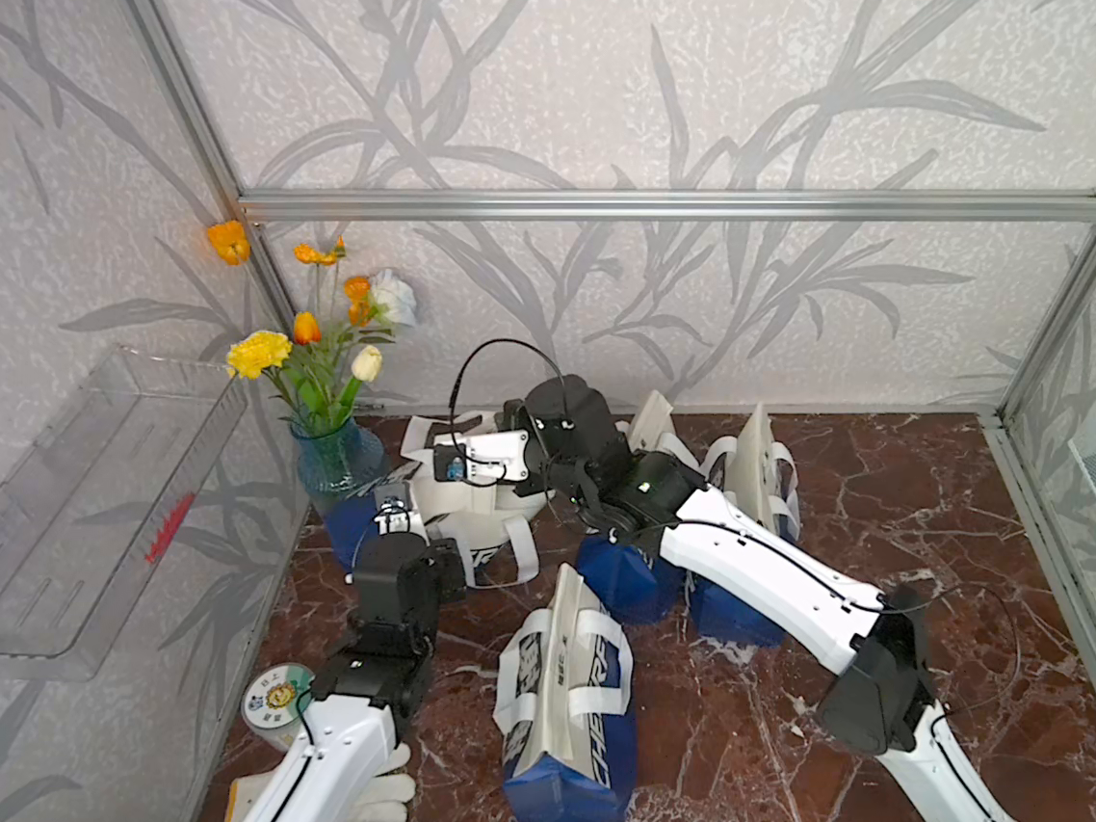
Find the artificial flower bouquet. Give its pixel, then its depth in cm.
(317, 371), 93.2 cm
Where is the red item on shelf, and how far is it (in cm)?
(168, 530), 68.6 cm
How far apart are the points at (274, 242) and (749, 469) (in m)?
0.751
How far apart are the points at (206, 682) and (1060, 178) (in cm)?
131.7
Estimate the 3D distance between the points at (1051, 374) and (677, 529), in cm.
88.7
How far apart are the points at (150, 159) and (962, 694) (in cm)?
118.0
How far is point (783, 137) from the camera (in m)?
0.922
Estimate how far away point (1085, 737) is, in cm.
87.8
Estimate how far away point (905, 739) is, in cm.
57.4
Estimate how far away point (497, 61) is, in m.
0.847
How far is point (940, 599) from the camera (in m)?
1.007
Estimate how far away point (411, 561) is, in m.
0.618
